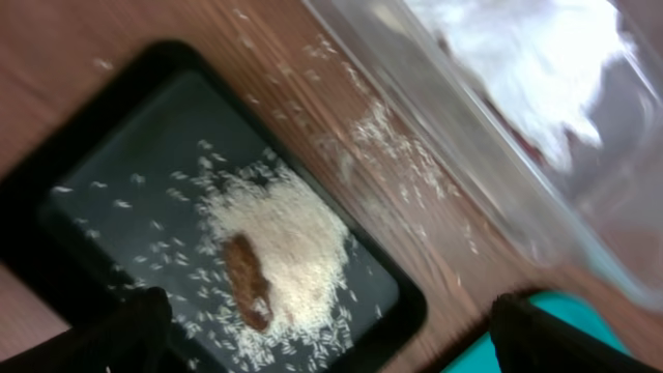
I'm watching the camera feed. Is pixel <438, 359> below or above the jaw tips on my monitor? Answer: below
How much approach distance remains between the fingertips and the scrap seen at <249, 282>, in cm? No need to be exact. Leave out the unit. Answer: 13
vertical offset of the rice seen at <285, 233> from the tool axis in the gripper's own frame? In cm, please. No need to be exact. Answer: 8 down
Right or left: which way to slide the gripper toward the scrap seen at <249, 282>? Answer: left
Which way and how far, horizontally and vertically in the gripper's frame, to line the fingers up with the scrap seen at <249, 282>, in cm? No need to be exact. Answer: 7 to the left / 11 down
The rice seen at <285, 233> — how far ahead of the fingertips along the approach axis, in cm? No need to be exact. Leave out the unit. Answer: 15
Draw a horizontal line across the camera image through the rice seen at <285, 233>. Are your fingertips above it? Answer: no
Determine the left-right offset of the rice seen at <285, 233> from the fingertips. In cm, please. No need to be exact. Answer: 4 to the left
